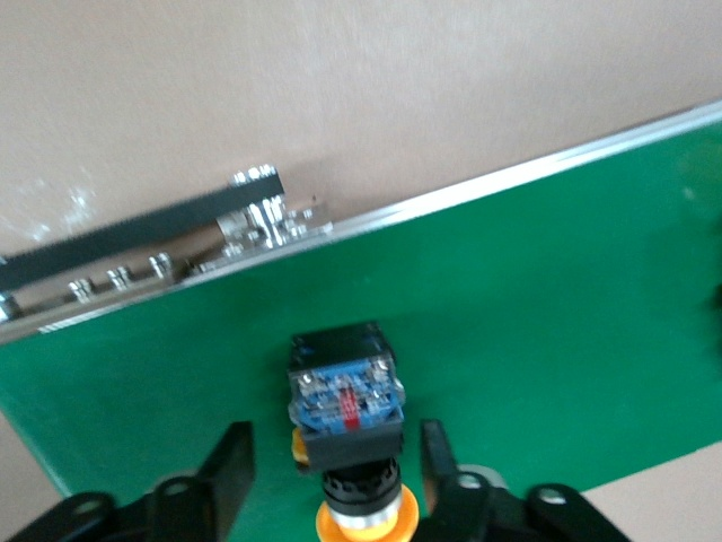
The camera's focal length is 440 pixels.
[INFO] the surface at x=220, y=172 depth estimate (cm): 20.5
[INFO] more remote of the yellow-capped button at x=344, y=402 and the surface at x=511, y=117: surface at x=511, y=117
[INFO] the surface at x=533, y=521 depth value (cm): 10.1
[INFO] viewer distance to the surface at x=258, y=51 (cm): 19.2
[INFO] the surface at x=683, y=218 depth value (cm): 16.6
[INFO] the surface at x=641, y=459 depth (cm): 19.5
